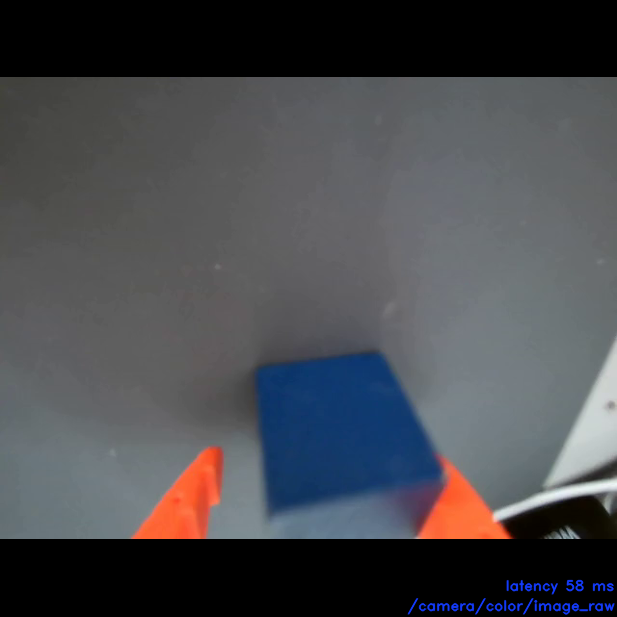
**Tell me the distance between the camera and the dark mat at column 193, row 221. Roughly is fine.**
4 inches

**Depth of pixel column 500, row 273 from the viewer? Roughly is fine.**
5 inches

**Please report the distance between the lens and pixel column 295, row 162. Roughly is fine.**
4 inches

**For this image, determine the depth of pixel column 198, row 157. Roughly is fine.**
4 inches

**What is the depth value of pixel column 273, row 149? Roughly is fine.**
4 inches

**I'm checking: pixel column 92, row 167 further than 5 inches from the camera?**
no

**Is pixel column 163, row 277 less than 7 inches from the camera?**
yes

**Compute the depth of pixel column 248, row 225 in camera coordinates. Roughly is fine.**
4 inches

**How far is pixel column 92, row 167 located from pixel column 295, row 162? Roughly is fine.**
2 inches

